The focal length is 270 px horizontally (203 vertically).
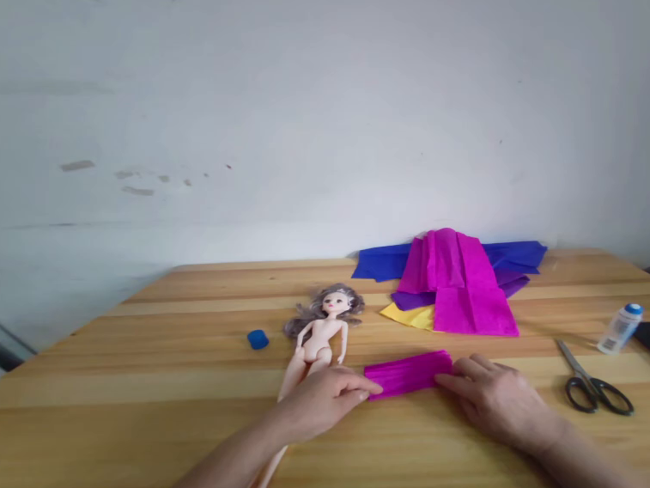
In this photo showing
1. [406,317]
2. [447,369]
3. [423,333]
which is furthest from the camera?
[406,317]

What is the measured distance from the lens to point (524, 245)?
0.587 metres

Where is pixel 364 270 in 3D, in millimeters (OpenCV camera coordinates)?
(101, 92, 686)

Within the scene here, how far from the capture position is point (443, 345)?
1.348 ft

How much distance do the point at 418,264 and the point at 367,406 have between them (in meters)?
0.380

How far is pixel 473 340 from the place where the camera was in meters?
0.402

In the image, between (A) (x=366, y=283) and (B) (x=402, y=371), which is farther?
(A) (x=366, y=283)

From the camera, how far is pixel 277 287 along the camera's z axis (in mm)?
692

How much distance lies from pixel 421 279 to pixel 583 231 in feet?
1.712

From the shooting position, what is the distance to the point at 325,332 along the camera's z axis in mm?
463

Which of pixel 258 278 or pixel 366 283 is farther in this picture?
pixel 258 278

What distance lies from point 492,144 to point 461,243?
1.038 feet

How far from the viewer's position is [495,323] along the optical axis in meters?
0.414

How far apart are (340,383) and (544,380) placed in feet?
0.923

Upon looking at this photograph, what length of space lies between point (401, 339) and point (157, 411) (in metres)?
0.324

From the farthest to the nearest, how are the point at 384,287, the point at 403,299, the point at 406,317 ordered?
the point at 384,287, the point at 403,299, the point at 406,317

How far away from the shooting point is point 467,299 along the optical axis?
18.68 inches

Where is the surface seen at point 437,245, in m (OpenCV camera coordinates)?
(0.278, 0.007, 0.633)

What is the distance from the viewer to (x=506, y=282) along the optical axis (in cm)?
52.7

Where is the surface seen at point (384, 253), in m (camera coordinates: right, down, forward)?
(0.161, 0.034, 0.718)

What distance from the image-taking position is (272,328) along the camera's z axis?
53.8 cm

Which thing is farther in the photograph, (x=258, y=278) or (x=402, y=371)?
(x=258, y=278)

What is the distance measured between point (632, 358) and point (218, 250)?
36.48 inches
